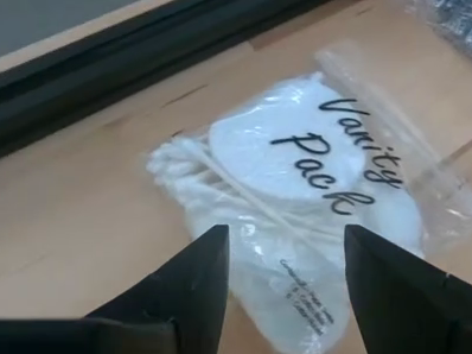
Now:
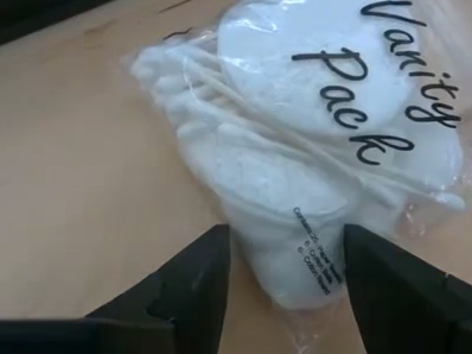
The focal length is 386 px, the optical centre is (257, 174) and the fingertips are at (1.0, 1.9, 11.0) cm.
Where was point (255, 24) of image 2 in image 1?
[238, 124]
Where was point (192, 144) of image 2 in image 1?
[197, 219]
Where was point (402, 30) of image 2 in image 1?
[352, 118]
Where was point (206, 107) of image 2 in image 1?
[206, 188]
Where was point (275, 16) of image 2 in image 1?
[254, 116]
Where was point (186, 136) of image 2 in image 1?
[192, 212]
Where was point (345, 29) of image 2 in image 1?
[308, 119]
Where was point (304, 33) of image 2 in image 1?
[277, 125]
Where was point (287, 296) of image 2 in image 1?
[284, 340]
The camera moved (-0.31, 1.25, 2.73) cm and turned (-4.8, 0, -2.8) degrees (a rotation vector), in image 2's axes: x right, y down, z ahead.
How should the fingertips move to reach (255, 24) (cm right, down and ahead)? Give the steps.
In image 1: (238, 124)
Lens distortion: small
With the camera's turn undone = (238, 124) rotated by (4.8, 0, 2.8) degrees = (241, 90)
Parallax in y = 90 - 24 = 66 px
Pixels from centre = 90 - 174 = -84 px
Depth = (focal length × move down - pixels from centre × move ahead) / parallax = (386 × 1.25 - (-84) × 2.73) / 66 = (482.5 - (-229.32)) / 66 = 711.82 / 66 = 10.8 cm
Right of the camera = (x - centre x) × depth / focal length = (255 - 257) × 10.8 / 386 = -0.1 cm
Down from the camera = (y - centre y) × depth / focal length = (24 - 174) × 10.8 / 386 = -4.2 cm
From the fingertips = (right, down, depth) - fingertips = (-0.1, -4.2, 10.8) - (1.0, 1.9, 11.0) = (-1.1, -6.1, -0.2) cm
If I closed now, would that point be between the fingertips? no
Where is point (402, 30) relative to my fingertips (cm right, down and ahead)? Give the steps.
In image 1: (352, 118)
Lens distortion: small
With the camera's turn undone = (352, 118) rotated by (4.8, 0, 2.8) degrees = (357, 89)
Parallax in y = 89 - 30 = 59 px
Pixels from centre = 89 - 174 = -85 px
Depth = (focal length × move down - pixels from centre × move ahead) / parallax = (386 × 1.25 - (-85) × 2.73) / 59 = (482.5 - (-232.05)) / 59 = 714.55 / 59 = 12.1 cm
Right of the camera = (x - centre x) × depth / focal length = (402 - 257) × 12.1 / 386 = 4.5 cm
Down from the camera = (y - centre y) × depth / focal length = (30 - 174) × 12.1 / 386 = -4.5 cm
From the fingertips = (right, down, depth) - fingertips = (4.5, -4.5, 12.1) - (1.0, 1.9, 11.0) = (3.5, -6.4, 1.1) cm
If I closed now, would that point be between the fingertips? no
